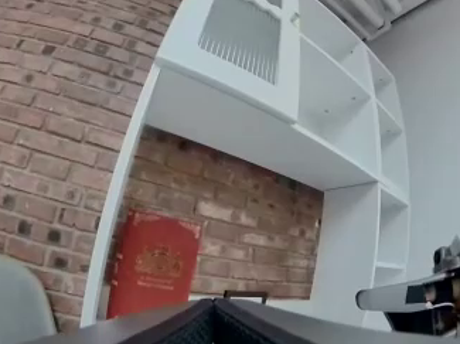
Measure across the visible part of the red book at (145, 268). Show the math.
Real span ≈ 17.2 cm
Opposite edges: (118, 263), (192, 277)
Span in pixels = √((192 - 118)² + (277 - 263)²) = 75 px
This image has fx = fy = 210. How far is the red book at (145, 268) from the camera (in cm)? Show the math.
Depth = focal length · real span / span in pixels = 210 · 17.2 / 75 = 48.2 cm
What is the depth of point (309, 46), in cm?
53.2
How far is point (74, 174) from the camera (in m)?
0.521
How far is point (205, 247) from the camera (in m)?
0.662
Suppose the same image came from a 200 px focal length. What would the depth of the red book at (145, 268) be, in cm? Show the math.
Depth = focal length · real span / span in pixels = 200 · 17.2 / 75 = 45.9 cm
